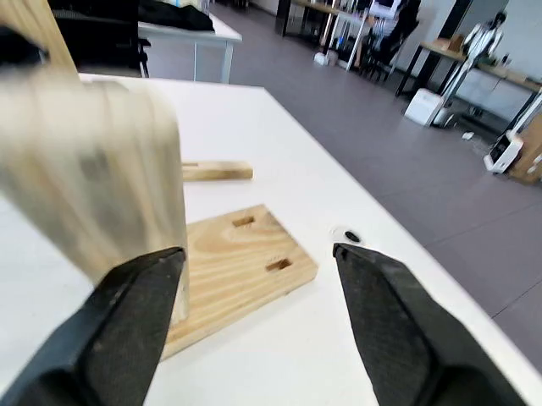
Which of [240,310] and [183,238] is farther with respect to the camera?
[240,310]

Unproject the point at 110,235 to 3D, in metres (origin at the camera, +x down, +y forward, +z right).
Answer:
(0.004, 0.107, -0.065)

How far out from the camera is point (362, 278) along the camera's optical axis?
0.257ft

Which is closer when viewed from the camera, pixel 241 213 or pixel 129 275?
pixel 129 275

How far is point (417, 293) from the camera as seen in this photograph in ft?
0.205

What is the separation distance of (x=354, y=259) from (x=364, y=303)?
0.045 feet

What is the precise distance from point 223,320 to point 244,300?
25mm

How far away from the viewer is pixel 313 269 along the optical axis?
279 millimetres

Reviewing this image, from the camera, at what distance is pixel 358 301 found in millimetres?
83

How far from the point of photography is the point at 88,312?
0.192ft

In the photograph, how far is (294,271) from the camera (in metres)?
0.273

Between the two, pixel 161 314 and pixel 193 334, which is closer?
pixel 161 314

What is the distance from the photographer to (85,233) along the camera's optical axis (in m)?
0.101

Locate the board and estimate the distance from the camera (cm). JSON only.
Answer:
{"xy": [241, 270], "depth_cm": 26.4}

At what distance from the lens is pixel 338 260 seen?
0.319 feet

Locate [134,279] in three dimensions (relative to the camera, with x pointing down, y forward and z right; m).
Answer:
(0.014, 0.068, -0.035)

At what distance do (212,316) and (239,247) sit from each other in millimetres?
84
